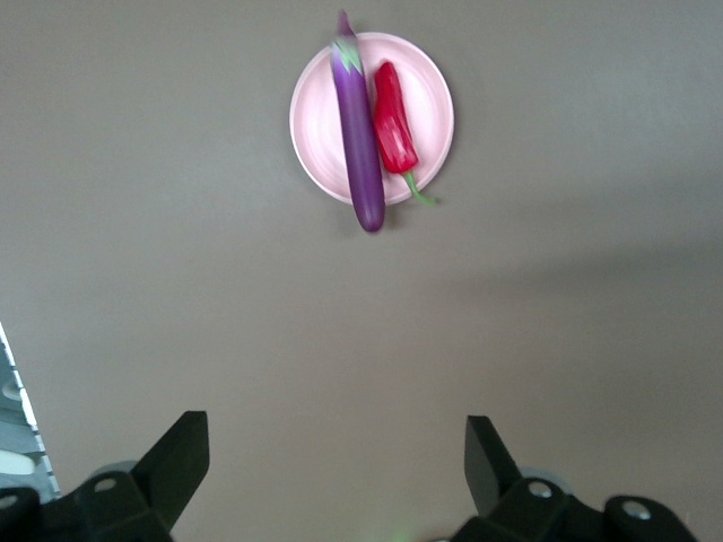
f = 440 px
**Question:** Estimate the distance that separates the point at (523, 512) and the eggplant near (358, 137).
**Answer:** Measured in 3D, the distance from the point at (523, 512) to the eggplant near (358, 137) is 45.4 centimeters.

**Question:** Let me check the distance from the point at (244, 438) to the point at (207, 105).
**Answer:** A string stretched from the point at (244, 438) to the point at (207, 105) would measure 48.8 centimeters.

**Question:** How far is the point at (593, 201) from me, looking through this camera?
**Answer:** The z-distance from the camera to the point at (593, 201) is 53.8 centimeters.

**Question:** Along the viewing direction, how far away is the pink plate?
**Answer:** In camera coordinates, the pink plate has a depth of 52.7 centimeters.

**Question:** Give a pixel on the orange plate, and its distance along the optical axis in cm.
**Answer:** There isn't an orange plate in this view.

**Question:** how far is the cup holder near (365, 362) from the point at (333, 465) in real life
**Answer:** I can't find the cup holder in this picture.

